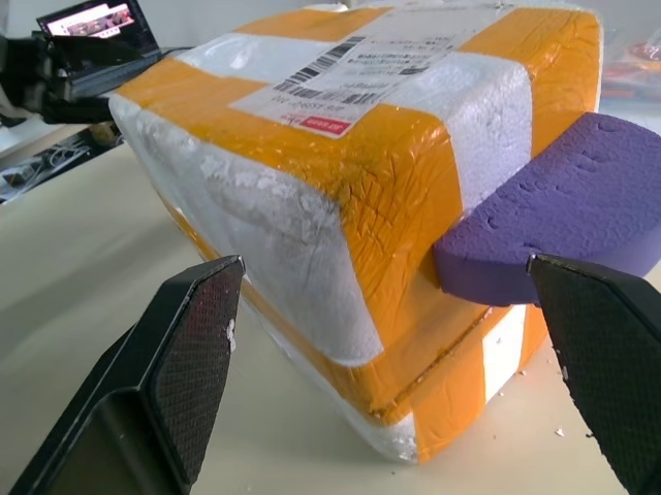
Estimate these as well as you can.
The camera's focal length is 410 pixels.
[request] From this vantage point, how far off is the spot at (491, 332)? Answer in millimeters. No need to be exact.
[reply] About 189 millimetres.
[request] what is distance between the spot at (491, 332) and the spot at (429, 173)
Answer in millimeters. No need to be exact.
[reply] 112 millimetres
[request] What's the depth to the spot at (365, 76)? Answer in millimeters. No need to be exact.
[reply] Somewhere near 141 millimetres.
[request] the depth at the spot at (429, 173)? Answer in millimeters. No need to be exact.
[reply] Maybe 109 millimetres.
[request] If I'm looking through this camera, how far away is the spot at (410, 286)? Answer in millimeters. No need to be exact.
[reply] 126 millimetres from the camera.
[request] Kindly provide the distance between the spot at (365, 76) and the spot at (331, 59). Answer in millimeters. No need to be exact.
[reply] Roughly 27 millimetres in a straight line.
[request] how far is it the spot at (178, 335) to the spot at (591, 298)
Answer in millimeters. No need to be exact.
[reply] ~76 millimetres
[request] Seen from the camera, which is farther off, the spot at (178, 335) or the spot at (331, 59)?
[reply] The spot at (331, 59) is the more distant one.
